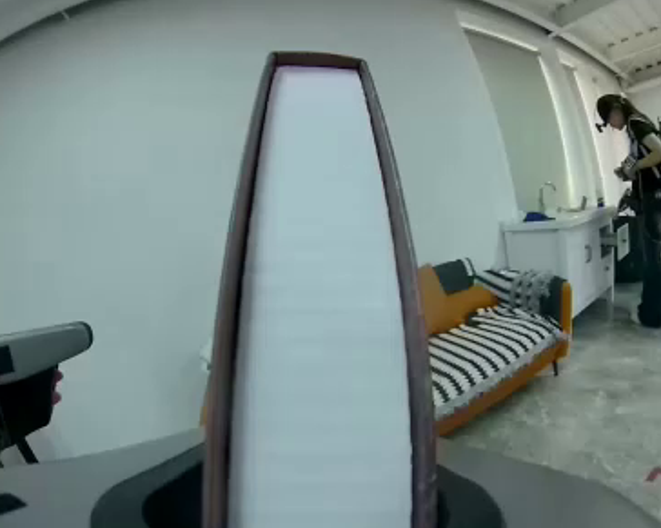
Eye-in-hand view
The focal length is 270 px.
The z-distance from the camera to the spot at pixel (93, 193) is 103.8 cm.
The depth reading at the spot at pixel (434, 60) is 166.8 cm.
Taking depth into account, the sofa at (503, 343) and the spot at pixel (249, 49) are 192.8 cm apart.
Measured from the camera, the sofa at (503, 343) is 107.4 cm away.
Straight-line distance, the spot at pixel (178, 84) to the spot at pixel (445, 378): 183.2 cm.
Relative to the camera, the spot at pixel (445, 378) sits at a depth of 96.2 cm.
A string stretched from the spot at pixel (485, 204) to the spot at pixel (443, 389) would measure 140.2 cm.
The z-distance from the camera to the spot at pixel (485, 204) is 179.6 cm.
